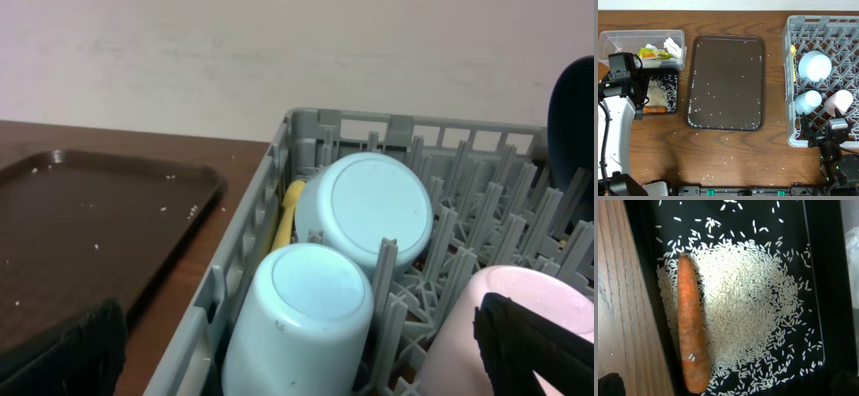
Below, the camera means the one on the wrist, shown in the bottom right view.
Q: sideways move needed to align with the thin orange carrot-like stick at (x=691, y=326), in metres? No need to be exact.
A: 0.03 m left
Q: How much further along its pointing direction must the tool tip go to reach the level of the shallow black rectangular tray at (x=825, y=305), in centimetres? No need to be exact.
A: approx. 16 cm
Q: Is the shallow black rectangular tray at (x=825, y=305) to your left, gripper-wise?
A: no
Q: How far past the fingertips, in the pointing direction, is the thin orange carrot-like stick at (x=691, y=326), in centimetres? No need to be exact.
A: approx. 10 cm
